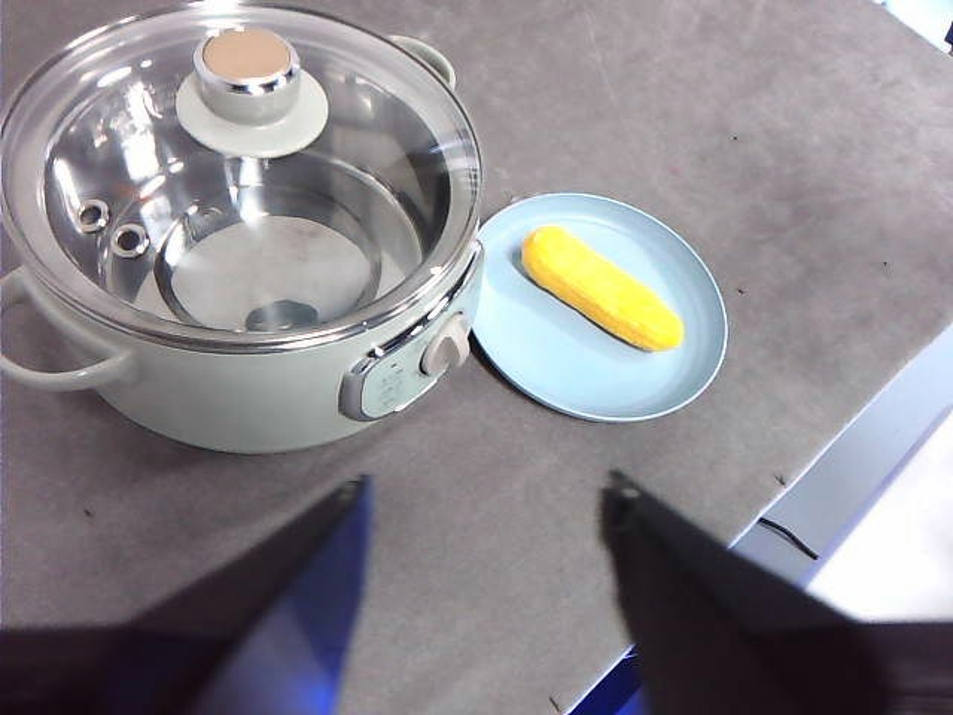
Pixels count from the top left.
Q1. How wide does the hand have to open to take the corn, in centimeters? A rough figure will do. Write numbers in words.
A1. five centimetres

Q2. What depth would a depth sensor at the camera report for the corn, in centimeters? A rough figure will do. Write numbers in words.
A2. forty-nine centimetres

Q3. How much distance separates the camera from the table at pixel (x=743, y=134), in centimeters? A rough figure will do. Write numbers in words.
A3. sixty-five centimetres

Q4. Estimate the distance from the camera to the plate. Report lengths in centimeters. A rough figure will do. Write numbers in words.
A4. forty-eight centimetres

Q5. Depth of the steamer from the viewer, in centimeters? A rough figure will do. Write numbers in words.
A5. thirty-two centimetres

